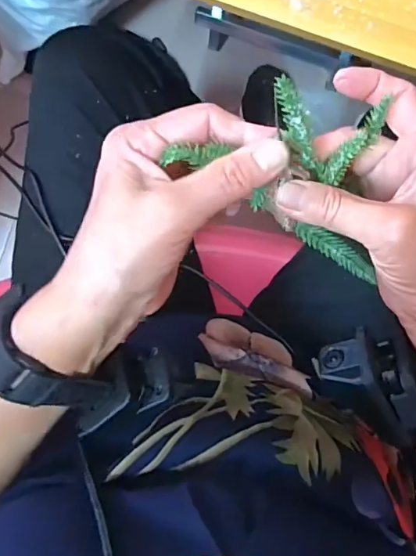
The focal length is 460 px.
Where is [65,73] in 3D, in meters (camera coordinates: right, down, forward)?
(-0.125, -0.182, 0.402)

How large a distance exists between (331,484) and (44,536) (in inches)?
5.97

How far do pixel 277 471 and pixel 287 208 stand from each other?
15.1 centimetres

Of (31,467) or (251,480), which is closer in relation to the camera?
(251,480)

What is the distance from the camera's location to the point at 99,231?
211mm

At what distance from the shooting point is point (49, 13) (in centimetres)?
69.0

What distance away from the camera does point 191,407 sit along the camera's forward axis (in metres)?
0.306

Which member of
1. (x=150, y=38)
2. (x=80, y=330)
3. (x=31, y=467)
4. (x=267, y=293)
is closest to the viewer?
(x=80, y=330)

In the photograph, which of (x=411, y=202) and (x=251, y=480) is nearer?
(x=411, y=202)

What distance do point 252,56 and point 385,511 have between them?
2.417 ft

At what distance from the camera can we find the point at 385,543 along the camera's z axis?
27.9 centimetres

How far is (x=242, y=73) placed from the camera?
81.5 cm

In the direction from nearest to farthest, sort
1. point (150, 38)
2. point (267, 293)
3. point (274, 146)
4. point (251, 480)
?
point (274, 146) → point (251, 480) → point (267, 293) → point (150, 38)

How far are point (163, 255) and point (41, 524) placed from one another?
5.82 inches

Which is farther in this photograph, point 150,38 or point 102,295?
point 150,38

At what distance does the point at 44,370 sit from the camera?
24.1cm

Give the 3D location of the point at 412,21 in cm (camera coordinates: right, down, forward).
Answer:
(15.4, -19.3, 30.5)

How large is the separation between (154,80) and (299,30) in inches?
6.80

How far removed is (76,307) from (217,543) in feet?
0.416

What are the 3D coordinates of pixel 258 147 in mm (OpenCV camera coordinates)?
(23, -59, 201)

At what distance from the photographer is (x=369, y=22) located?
307 millimetres

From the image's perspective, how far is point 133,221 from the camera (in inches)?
8.04

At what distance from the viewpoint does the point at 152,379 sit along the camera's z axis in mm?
276
